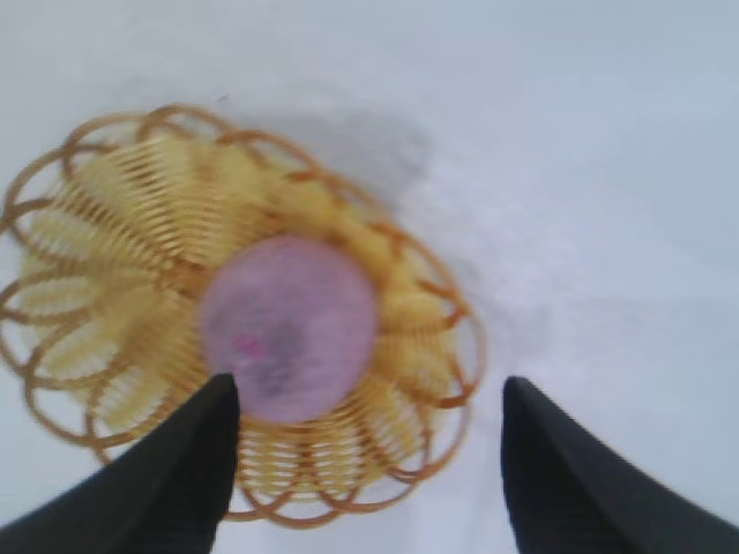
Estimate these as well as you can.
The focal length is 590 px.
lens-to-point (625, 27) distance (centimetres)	22.1
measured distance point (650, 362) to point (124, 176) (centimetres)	21.3
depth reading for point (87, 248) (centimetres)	22.3
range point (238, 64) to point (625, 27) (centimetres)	14.2
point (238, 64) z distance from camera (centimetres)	21.3
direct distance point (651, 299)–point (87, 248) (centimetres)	21.6
